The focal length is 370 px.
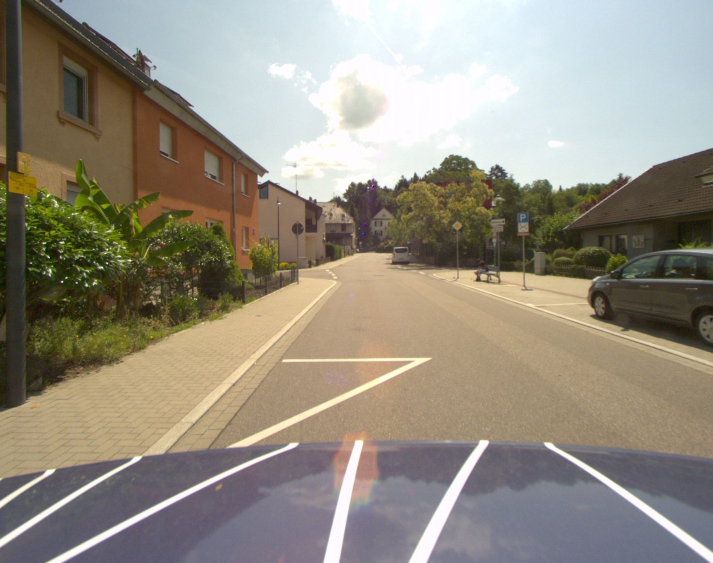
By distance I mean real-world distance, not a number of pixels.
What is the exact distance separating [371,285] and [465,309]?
8691 millimetres

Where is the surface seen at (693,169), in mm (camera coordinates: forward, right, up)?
(21174, 19889, 6619)

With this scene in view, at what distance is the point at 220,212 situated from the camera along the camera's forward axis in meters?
16.5

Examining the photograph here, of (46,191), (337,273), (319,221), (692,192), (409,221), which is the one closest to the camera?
(46,191)

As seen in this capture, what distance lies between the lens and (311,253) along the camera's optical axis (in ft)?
147

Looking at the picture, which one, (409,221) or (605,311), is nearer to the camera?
(605,311)

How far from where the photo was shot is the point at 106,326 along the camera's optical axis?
21.4ft

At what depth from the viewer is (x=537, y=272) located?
22727 millimetres

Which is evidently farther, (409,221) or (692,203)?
(409,221)

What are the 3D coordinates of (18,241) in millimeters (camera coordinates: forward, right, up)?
(3916, -3576, 432)

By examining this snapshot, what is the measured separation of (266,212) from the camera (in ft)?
129

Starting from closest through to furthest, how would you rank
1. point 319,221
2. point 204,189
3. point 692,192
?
point 204,189, point 692,192, point 319,221

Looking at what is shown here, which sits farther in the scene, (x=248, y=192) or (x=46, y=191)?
(x=248, y=192)

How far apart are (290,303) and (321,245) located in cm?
3839

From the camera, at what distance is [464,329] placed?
8148 mm

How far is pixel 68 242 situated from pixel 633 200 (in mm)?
28237

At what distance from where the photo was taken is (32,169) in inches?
300

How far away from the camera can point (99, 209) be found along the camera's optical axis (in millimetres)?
7394

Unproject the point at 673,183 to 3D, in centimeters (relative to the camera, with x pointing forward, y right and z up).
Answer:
(2108, 1858, 574)

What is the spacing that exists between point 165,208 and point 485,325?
34.9 feet

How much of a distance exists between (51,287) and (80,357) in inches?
58.4

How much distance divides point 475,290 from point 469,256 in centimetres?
2330

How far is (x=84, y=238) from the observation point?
4.71m
